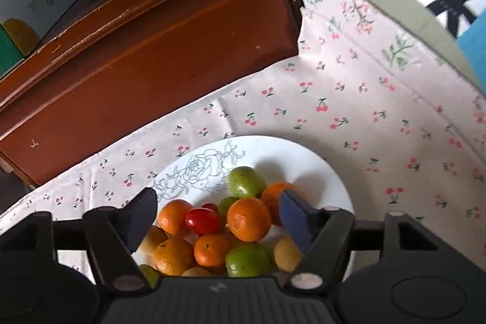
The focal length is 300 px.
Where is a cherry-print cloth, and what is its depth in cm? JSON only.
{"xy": [413, 140], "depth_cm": 21.2}
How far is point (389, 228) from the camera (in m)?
0.074
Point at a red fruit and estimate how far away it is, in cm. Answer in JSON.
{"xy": [201, 221], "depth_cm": 21.9}
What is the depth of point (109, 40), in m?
0.298
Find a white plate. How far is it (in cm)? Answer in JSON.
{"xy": [197, 177], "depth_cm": 28.7}
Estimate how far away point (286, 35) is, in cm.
34.6
